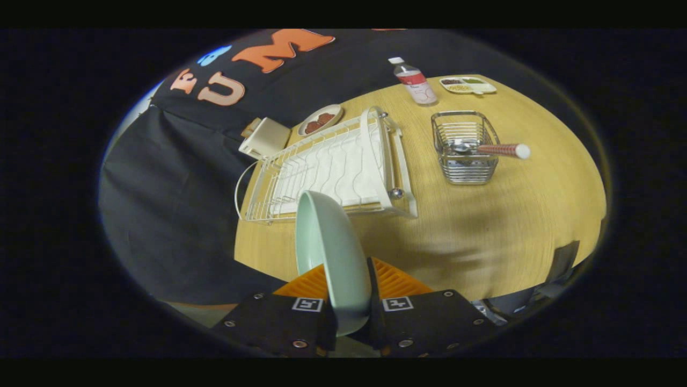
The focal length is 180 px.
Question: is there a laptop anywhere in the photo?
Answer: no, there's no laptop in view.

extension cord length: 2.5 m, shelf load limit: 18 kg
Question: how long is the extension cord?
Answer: the extension cord is 2.5 m long.

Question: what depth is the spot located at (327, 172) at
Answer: 16.7 in

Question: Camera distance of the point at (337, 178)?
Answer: 15.5 in

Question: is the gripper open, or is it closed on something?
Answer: it's closed on a pale green dish.

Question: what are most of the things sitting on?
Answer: a light wooden table

